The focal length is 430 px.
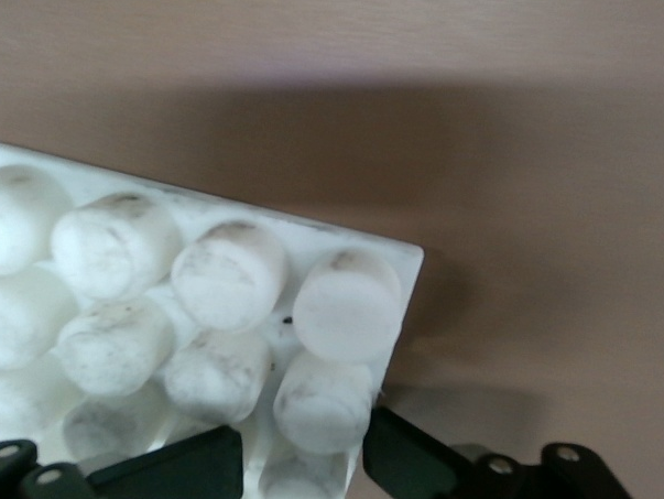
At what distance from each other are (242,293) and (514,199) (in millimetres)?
74

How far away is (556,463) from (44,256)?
0.462ft

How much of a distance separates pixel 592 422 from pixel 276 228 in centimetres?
11.5

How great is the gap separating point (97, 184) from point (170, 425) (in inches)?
2.89

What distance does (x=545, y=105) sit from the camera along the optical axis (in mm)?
101

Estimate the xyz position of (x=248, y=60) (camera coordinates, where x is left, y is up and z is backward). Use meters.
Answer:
(0.021, 0.048, -0.107)

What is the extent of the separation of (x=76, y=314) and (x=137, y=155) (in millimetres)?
51

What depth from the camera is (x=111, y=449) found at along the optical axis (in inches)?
4.69

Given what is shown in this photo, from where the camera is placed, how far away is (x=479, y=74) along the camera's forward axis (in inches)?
3.96

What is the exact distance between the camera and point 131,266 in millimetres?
106

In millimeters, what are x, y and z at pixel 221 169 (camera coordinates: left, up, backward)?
(30, 22, -118)

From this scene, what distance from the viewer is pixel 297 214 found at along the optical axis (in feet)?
0.392

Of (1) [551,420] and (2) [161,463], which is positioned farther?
(1) [551,420]

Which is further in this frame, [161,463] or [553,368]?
[553,368]

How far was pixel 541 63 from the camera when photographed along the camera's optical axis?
0.098 m

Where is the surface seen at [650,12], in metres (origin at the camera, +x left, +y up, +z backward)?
(-0.070, 0.052, -0.092)

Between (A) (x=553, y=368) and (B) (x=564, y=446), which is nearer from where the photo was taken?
(B) (x=564, y=446)

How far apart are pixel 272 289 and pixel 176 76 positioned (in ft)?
0.198

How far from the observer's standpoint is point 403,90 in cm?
10.4

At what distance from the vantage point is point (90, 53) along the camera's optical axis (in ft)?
0.365

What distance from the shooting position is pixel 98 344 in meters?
0.116
